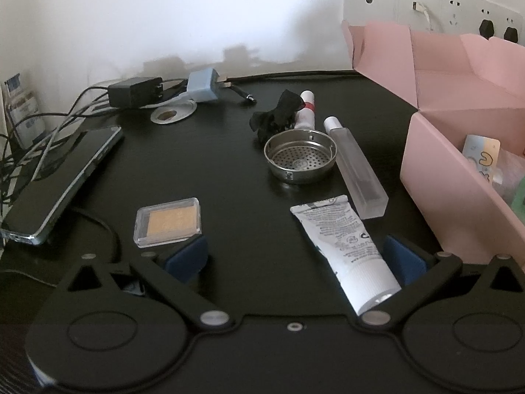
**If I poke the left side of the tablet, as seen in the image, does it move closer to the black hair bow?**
Yes

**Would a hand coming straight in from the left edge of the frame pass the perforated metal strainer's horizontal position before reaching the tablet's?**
No

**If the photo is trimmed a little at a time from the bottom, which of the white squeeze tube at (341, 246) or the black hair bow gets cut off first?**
The white squeeze tube

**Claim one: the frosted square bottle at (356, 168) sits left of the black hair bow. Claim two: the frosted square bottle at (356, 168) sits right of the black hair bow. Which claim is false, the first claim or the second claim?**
The first claim

